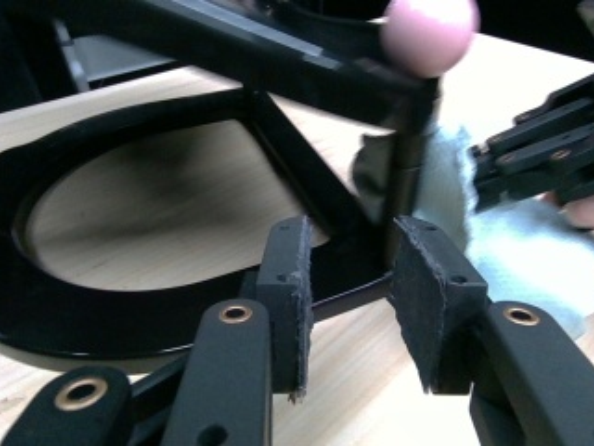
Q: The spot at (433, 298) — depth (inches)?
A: 3.0 in from the camera.
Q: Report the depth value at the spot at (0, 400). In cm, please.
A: It's roughly 17.8 cm from the lens.
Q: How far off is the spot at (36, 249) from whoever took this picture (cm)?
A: It's roughly 24.9 cm from the lens.
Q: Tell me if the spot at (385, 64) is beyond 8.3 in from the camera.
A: no
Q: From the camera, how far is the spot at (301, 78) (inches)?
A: About 5.5 in from the camera.
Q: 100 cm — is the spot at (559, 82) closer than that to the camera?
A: yes
